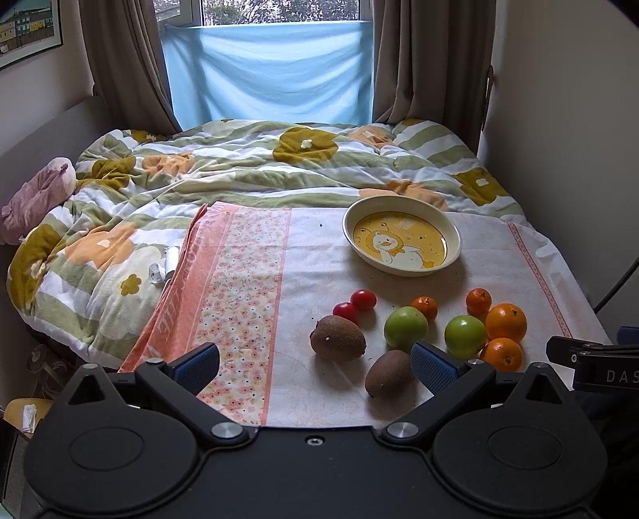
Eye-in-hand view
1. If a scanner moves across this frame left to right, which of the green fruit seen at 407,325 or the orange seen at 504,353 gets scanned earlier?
the green fruit
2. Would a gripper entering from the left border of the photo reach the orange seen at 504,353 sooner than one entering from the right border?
no
